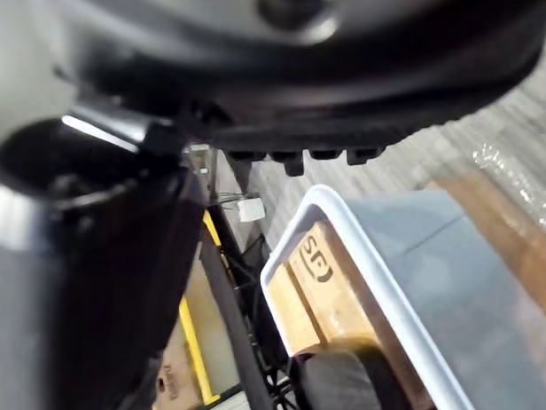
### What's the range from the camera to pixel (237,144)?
3 inches

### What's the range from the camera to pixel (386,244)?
13 inches

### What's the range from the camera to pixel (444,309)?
12 inches

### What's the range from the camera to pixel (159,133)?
2 inches

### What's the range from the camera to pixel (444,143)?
27 inches

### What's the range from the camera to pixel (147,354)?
3 inches

